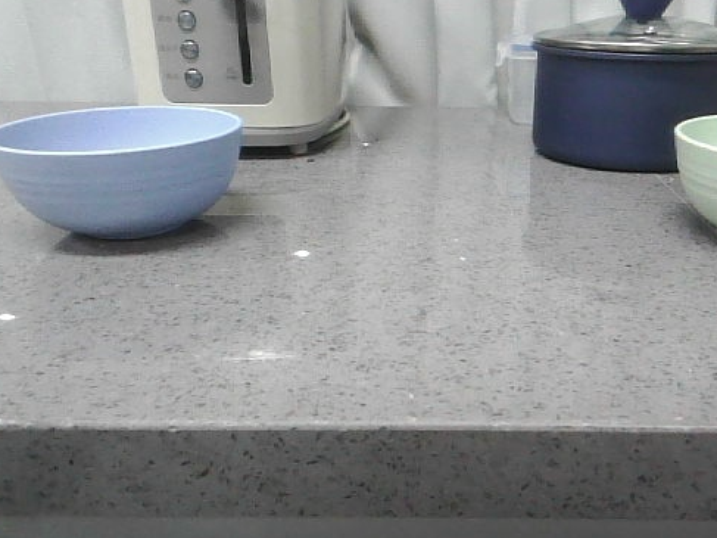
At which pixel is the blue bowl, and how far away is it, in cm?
(94, 171), 35.6 cm
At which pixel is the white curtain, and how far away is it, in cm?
(421, 30), 83.8 cm
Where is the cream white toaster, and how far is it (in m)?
(261, 40), 0.544 m
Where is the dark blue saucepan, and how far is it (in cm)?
(617, 95), 52.5 cm
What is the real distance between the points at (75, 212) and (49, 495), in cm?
17.0
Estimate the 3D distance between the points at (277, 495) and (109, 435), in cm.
6.0
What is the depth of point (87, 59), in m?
0.811
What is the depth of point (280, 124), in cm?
57.0
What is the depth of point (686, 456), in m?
0.248
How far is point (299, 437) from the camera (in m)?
0.245
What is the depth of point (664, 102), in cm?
52.4
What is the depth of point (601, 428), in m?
0.244
